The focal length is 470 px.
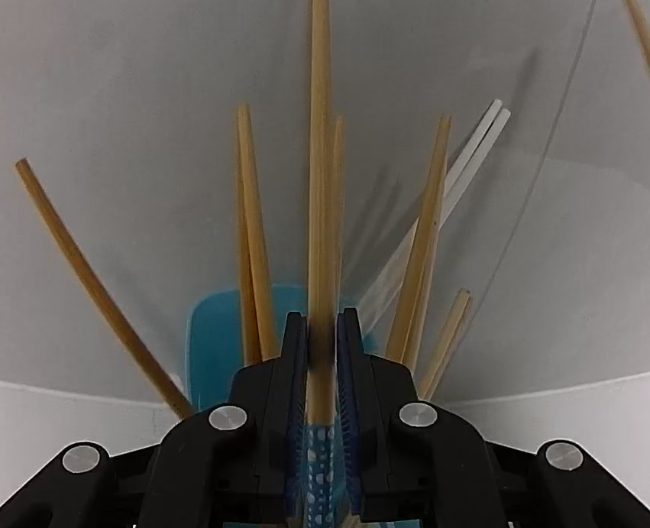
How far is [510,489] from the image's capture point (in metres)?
0.070

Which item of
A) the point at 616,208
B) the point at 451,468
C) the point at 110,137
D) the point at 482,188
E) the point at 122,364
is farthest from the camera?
the point at 122,364

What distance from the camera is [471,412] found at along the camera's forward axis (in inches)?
13.23

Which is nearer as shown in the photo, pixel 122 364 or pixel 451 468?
pixel 451 468

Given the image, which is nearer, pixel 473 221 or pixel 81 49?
pixel 81 49

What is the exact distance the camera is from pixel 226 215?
0.211 meters

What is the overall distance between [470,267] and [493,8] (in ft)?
0.455

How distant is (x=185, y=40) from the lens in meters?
0.159

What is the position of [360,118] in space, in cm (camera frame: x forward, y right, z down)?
(19.0, 1.5, -6.1)

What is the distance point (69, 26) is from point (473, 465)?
0.191 metres

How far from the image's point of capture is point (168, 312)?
245 millimetres

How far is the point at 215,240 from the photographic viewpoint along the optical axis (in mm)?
219

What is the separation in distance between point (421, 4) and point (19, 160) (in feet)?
0.609

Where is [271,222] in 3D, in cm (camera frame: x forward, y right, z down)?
(21.7, -2.5, -1.9)

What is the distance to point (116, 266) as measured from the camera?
0.221 meters

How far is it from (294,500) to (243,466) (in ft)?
0.035

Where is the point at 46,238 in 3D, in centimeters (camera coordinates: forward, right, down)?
(20.5, -13.8, -1.0)

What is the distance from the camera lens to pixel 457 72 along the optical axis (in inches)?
7.15

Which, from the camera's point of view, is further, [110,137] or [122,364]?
[122,364]

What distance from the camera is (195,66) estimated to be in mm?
166

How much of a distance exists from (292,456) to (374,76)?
0.151m

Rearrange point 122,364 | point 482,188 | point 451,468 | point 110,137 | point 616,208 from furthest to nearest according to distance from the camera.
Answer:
point 122,364
point 616,208
point 482,188
point 110,137
point 451,468

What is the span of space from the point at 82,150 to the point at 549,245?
0.818 feet
